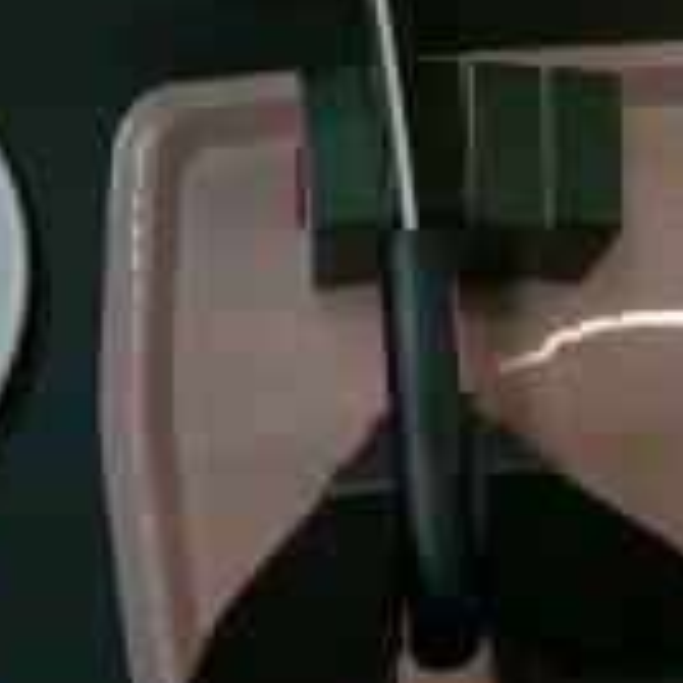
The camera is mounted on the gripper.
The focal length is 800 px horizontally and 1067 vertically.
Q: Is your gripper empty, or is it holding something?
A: Holding something
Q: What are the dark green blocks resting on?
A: A pinkish tray
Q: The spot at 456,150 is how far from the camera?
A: 7.6 inches
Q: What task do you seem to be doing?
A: Cutting a green block-like item into pieces with a knife.
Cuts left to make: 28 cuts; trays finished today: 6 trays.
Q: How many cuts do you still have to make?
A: 28 cuts
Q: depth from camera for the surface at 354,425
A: 8.7 inches
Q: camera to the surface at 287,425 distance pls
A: 8.7 inches
